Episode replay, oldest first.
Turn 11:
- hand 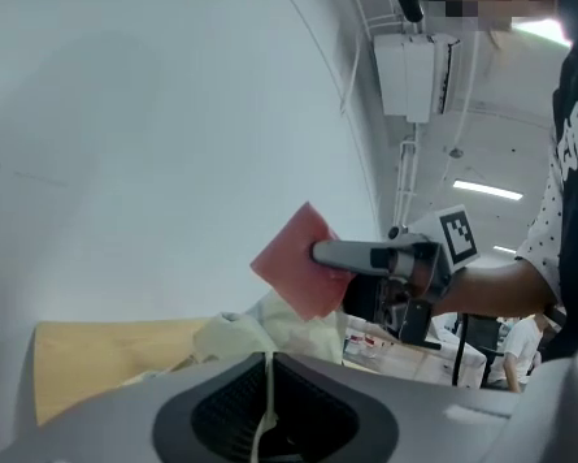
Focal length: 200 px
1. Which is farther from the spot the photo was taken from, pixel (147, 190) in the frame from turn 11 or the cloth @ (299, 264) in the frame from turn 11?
Of the two, pixel (147, 190) in the frame from turn 11 and the cloth @ (299, 264) in the frame from turn 11, the farther is pixel (147, 190) in the frame from turn 11.
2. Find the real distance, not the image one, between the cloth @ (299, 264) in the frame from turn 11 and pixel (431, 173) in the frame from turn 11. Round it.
In the real scene, the cloth @ (299, 264) in the frame from turn 11 and pixel (431, 173) in the frame from turn 11 are separated by 414 cm, point to point.
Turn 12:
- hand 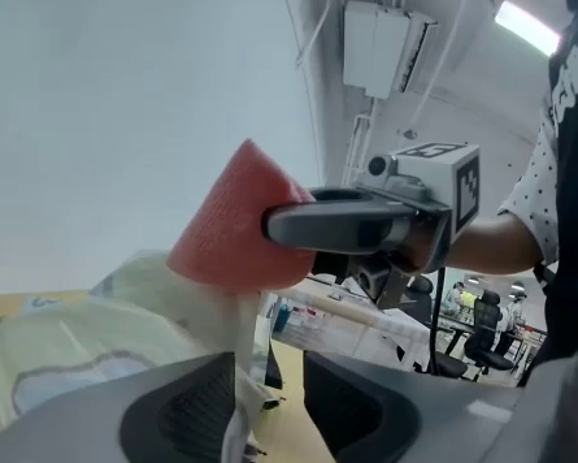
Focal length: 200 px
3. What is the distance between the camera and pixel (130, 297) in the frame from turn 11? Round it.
The distance from the camera to pixel (130, 297) in the frame from turn 11 comes out to 33 cm.
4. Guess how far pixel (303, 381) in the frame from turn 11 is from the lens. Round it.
From the lens, pixel (303, 381) in the frame from turn 11 is about 7 cm away.
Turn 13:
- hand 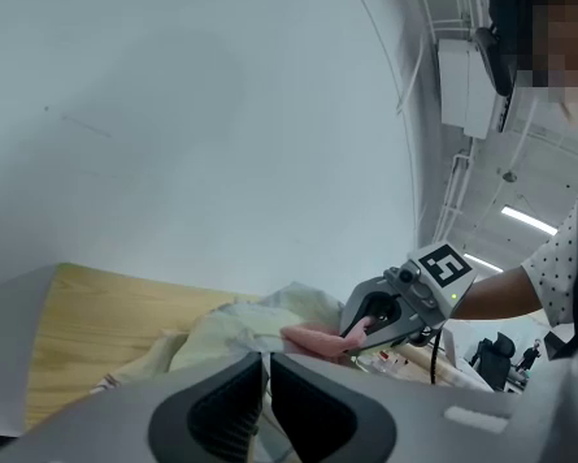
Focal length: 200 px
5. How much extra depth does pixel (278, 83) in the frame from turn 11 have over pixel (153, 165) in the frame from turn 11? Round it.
Behind pixel (153, 165) in the frame from turn 11, at a greater camera distance, sits pixel (278, 83) in the frame from turn 11, by 31 cm.
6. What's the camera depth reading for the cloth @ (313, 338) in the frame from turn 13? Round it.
The cloth @ (313, 338) in the frame from turn 13 has a depth from the camera of 20 cm.
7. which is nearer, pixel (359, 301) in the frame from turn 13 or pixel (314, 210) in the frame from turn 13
Comparing pixel (359, 301) in the frame from turn 13 with pixel (314, 210) in the frame from turn 13, the nearer to the camera is pixel (359, 301) in the frame from turn 13.
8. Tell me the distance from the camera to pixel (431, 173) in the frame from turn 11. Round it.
Measured from the camera, pixel (431, 173) in the frame from turn 11 is 322 cm away.
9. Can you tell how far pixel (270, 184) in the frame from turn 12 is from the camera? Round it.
Pixel (270, 184) in the frame from turn 12 is at a depth of 12 cm.
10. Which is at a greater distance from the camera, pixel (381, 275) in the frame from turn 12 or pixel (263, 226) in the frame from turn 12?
Of pixel (381, 275) in the frame from turn 12 and pixel (263, 226) in the frame from turn 12, the one farther from the camera is pixel (381, 275) in the frame from turn 12.
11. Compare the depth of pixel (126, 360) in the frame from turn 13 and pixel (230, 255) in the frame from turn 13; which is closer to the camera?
Weighing pixel (126, 360) in the frame from turn 13 against pixel (230, 255) in the frame from turn 13 for camera distance, the nearer is pixel (126, 360) in the frame from turn 13.
